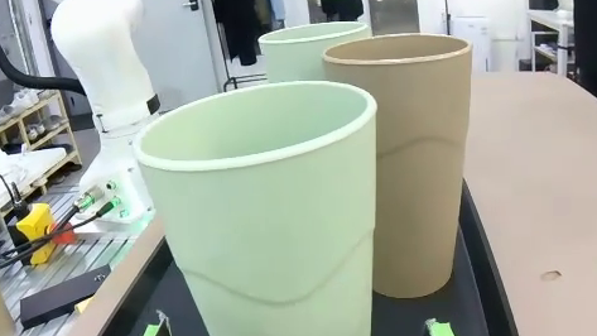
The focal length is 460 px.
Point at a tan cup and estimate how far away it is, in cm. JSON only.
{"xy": [409, 158], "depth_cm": 23.6}
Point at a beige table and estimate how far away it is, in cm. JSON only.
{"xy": [592, 221], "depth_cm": 33.3}
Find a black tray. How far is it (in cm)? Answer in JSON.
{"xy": [497, 324], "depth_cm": 24.7}
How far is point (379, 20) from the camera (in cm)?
364.3
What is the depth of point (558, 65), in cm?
242.4
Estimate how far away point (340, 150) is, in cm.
13.0
